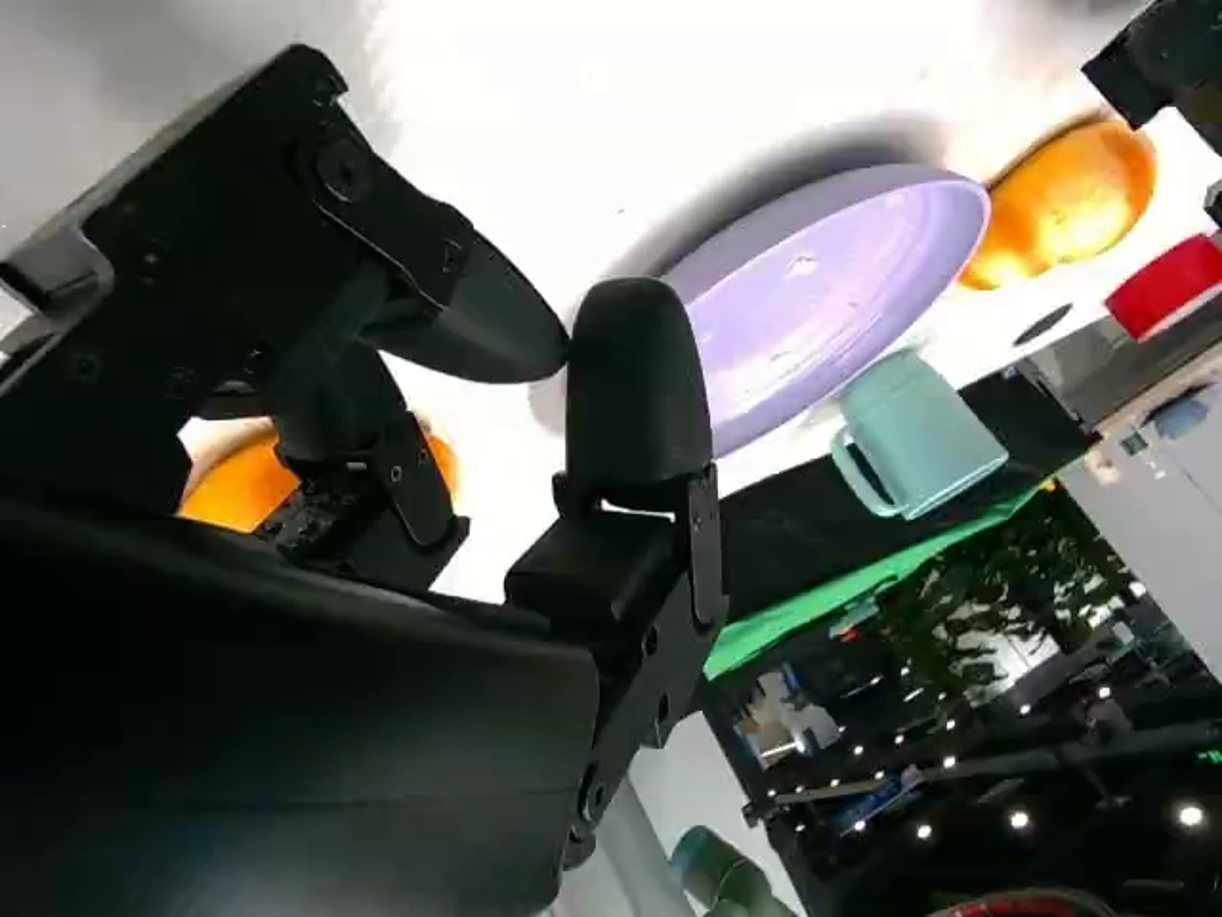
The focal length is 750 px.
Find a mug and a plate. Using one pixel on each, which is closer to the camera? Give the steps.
Mug: at (917, 440), depth ≈ 48.0 cm
Plate: at (820, 285), depth ≈ 32.7 cm
Comparison: 32.7 < 48.0
Closer: plate
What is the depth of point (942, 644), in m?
3.842
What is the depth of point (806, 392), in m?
0.402
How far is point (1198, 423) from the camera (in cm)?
199.9
